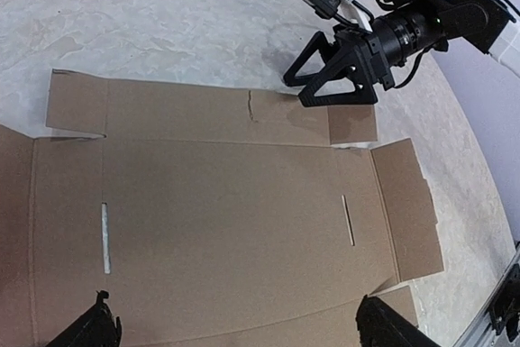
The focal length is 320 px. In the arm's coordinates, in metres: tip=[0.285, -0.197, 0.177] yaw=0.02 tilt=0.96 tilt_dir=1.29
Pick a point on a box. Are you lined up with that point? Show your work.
Box: pixel (236, 237)
Spot straight below the gripper: (156, 308)
Error right in the image ≈ 0.070 m
Error up in the image ≈ 0.066 m
Image right, in the arm's axes = (cos(yaw), sin(yaw)) = (cos(0.02), sin(0.02)) = (1.000, 0.020)
Image up, in the arm's axes = (-sin(yaw), cos(yaw)) = (-0.020, 1.000)
Move = error right × image right + error up × image up = 0.070 × (1.000, 0.020) + 0.066 × (-0.020, 1.000) = (0.069, 0.067) m
Goal = tip + move = (0.285, -0.197) + (0.069, 0.067) = (0.354, -0.130) m
Distance to move = √(0.069² + 0.067²) = 0.096 m
Lined up (within 0.02 m)? 0.096 ≥ 0.02, so no
